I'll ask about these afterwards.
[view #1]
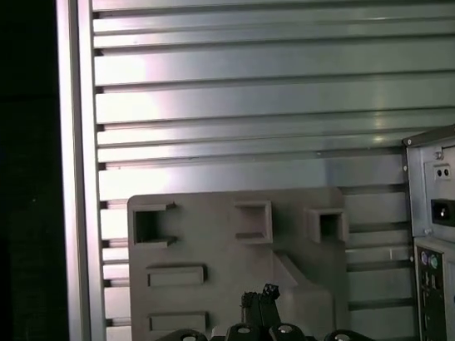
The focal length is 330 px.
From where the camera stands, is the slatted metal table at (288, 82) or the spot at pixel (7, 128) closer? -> The slatted metal table at (288, 82).
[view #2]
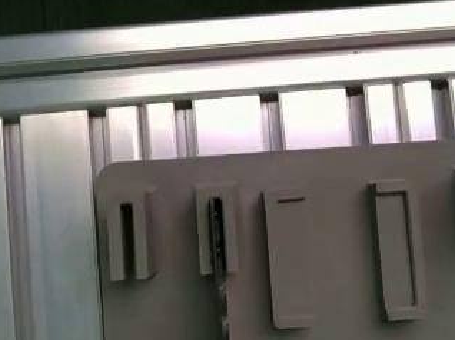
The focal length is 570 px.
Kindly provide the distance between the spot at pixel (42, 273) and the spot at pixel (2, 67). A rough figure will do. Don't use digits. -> Four inches.
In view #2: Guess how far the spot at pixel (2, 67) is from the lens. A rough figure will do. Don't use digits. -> Ten inches.
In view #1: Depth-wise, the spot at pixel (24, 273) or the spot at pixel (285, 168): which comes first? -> The spot at pixel (285, 168).
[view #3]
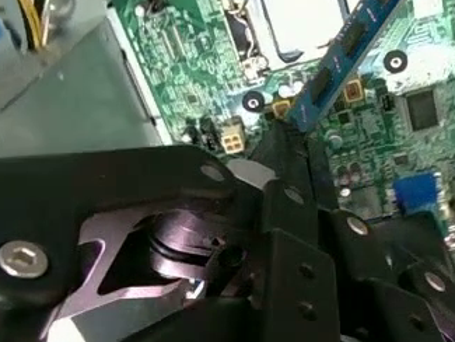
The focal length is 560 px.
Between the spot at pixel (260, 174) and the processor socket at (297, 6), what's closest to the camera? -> The spot at pixel (260, 174).
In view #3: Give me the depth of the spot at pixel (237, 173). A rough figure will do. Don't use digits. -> Five inches.
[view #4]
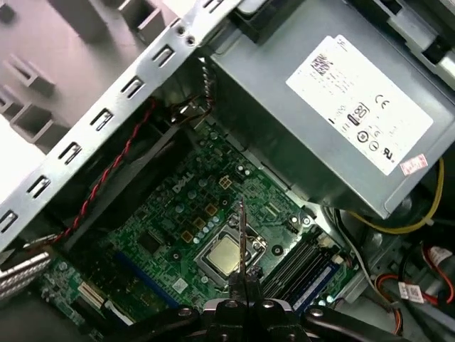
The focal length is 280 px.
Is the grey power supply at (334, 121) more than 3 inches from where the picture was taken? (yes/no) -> Yes.
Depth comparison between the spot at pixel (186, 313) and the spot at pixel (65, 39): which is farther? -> The spot at pixel (65, 39).
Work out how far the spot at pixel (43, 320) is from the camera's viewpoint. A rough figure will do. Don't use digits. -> Ten inches.
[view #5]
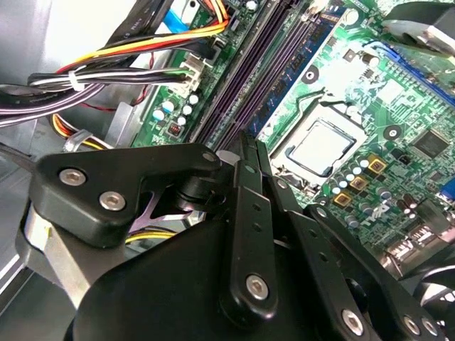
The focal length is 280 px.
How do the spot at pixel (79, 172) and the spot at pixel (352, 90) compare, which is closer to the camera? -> The spot at pixel (79, 172).
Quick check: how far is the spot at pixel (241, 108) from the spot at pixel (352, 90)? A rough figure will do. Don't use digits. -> Three inches.
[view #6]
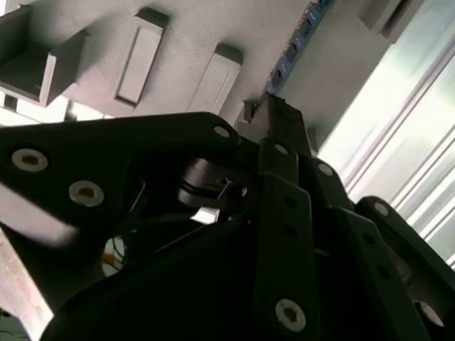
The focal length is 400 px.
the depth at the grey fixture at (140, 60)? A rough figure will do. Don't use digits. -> Nine inches.
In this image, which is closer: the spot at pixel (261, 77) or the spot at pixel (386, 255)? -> The spot at pixel (386, 255).
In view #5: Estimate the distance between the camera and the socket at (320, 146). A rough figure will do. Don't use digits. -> Eight inches.
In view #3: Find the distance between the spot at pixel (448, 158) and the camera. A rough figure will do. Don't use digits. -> Twelve inches.
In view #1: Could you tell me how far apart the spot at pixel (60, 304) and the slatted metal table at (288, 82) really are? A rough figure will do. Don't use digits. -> Forty-five inches.
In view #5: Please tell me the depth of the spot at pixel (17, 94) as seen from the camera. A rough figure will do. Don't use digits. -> Five inches.
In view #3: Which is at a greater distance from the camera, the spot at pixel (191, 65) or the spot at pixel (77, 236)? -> The spot at pixel (191, 65).
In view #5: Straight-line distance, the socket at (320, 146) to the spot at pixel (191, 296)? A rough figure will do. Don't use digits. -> Seven inches.
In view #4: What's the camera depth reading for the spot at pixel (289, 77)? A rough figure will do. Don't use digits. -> Six inches.
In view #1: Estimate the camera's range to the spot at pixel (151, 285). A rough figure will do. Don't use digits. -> Thirteen inches.
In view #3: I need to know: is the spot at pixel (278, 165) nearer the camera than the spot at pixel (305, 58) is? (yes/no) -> Yes.
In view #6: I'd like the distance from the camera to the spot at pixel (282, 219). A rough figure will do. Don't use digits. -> Three inches.
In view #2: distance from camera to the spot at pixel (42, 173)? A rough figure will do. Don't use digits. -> Ten inches.
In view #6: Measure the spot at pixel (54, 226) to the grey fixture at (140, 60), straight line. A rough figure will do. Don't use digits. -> Seven inches.
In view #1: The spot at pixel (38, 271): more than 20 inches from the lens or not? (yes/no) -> Yes.
